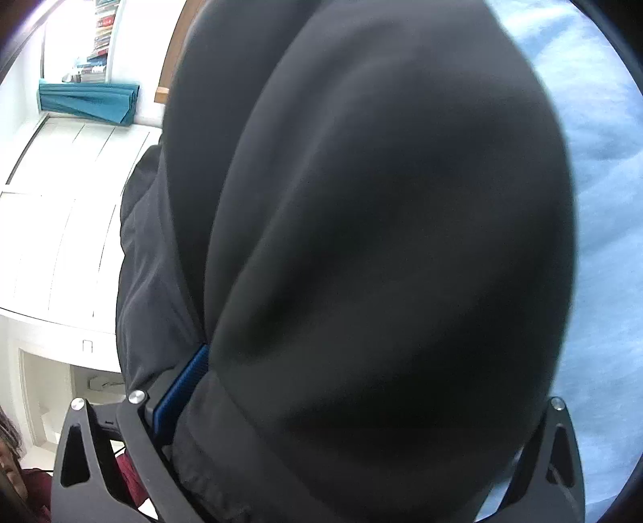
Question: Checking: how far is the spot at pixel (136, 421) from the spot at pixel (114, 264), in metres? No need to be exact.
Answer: Roughly 1.27 metres

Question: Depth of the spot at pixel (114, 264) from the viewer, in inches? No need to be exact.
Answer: Roughly 36 inches

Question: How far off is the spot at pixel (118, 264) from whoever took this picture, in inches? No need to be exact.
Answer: Roughly 36 inches

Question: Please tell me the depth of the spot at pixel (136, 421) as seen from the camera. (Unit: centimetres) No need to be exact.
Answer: Roughly 5 centimetres

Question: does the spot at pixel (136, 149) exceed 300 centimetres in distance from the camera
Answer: No

